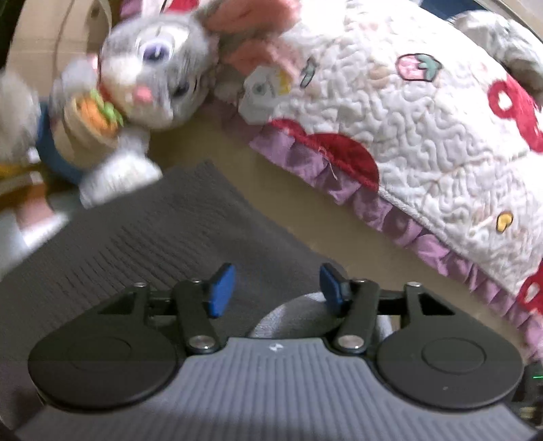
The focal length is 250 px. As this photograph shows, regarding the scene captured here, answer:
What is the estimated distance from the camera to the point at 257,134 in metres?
0.397

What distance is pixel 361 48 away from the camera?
0.320 m

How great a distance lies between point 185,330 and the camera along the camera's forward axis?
0.064 metres

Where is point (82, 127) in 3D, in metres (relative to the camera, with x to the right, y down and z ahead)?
(-0.215, -0.096, 0.214)

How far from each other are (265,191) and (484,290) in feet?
1.479

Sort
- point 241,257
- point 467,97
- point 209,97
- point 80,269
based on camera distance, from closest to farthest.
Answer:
point 80,269, point 241,257, point 467,97, point 209,97

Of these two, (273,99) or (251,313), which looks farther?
(273,99)

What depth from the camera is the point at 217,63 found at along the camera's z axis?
0.352 meters

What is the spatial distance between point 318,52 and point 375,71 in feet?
0.309

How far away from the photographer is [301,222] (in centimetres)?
43.2

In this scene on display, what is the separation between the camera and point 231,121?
40.8 centimetres

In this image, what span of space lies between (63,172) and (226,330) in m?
0.342

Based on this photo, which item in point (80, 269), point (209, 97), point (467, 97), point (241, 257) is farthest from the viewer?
point (209, 97)

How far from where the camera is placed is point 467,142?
289mm

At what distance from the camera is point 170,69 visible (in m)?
0.283

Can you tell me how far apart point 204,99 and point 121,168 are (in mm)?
203

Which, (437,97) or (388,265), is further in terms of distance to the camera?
(388,265)

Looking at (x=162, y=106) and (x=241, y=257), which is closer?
(x=241, y=257)

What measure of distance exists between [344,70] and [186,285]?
37.4 centimetres

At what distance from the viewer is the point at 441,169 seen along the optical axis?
1.027 feet

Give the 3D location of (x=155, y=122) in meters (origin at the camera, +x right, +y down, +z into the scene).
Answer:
(-0.173, -0.133, 0.329)

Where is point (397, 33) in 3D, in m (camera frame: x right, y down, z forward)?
(0.205, -0.295, 0.300)

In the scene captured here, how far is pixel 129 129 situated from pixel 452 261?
1.739 ft
